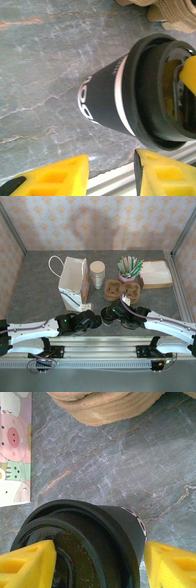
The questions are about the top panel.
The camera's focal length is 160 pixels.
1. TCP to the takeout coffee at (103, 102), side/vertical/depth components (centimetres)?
0.7 cm left, 1.1 cm up and 4.9 cm forward
